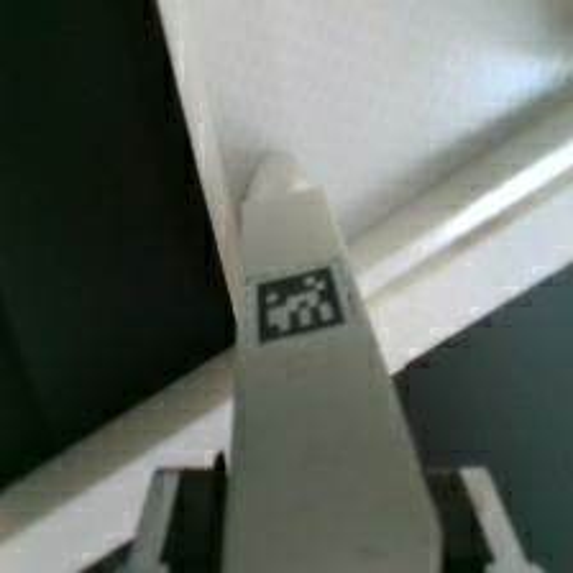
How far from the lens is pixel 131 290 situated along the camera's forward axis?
18.9cm

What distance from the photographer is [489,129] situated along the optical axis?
0.191 meters

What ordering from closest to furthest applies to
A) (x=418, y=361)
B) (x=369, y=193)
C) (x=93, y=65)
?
(x=93, y=65) < (x=369, y=193) < (x=418, y=361)

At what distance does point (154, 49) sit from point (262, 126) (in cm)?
4.8

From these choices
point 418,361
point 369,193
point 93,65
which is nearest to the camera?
point 93,65

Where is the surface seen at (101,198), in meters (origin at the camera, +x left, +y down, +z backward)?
(0.084, -0.021, -0.180)

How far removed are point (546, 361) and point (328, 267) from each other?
17.9 centimetres

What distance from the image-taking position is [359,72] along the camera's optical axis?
0.591 ft

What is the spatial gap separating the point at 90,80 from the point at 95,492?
0.099 meters

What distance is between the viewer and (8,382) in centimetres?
19.2

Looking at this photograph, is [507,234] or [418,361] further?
[418,361]

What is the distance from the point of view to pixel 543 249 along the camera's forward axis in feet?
0.579

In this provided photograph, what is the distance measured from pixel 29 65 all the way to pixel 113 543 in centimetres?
12.0

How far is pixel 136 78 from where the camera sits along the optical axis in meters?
0.172

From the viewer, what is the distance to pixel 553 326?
0.715 ft

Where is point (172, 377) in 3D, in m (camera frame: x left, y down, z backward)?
(0.058, 0.026, -0.199)

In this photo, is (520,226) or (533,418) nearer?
(520,226)

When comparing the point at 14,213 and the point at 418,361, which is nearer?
the point at 14,213

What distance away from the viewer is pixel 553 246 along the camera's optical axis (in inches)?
6.95

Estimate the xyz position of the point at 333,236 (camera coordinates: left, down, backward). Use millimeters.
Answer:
(-12, -7, -112)

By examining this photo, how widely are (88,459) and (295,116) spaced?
129mm

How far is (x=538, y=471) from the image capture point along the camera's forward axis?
0.237m

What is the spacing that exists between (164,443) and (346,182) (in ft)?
0.343
